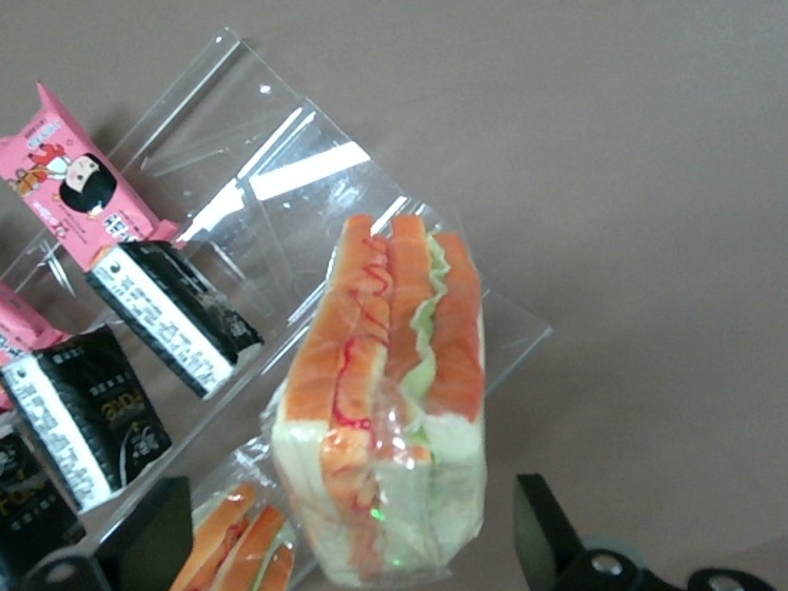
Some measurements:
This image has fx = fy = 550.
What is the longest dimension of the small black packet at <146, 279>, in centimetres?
7.2 centimetres.
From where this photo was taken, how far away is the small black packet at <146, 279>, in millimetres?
233 millimetres.
